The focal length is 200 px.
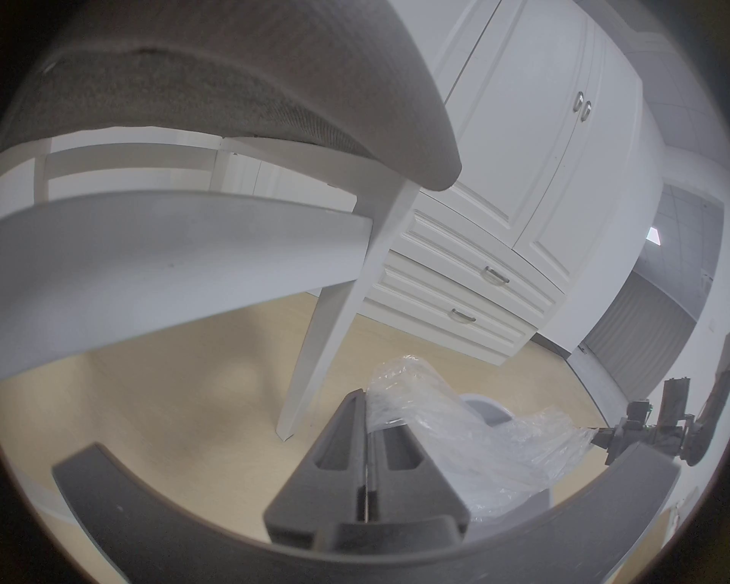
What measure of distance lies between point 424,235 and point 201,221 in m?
0.558

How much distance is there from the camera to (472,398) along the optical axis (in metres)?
0.232

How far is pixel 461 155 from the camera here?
42.4cm

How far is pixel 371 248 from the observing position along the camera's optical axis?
11.8 centimetres

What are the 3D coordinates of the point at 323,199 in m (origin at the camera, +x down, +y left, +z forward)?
(-0.261, 0.113, 0.512)

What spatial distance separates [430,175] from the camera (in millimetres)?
71

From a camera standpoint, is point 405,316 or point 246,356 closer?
point 246,356

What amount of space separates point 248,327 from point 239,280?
0.475 metres

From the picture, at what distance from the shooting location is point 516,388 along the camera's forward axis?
2.358 ft

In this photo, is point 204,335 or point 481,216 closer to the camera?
point 204,335

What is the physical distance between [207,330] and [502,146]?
2.958 feet

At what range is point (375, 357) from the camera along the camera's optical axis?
56.8 cm

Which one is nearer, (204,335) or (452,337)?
(204,335)

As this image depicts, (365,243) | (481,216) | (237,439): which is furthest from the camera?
(481,216)

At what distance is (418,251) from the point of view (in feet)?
1.843

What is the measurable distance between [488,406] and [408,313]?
1.507 feet

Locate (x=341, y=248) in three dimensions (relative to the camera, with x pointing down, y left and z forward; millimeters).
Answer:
(-23, 12, 99)

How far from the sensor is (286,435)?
272 mm

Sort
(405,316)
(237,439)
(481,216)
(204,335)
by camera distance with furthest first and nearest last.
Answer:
(405,316) → (481,216) → (204,335) → (237,439)

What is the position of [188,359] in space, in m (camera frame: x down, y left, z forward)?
(0.138, 0.366, 0.310)

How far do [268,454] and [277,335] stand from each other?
28.3 centimetres

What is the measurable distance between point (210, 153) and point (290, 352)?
660mm

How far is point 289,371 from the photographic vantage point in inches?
16.22
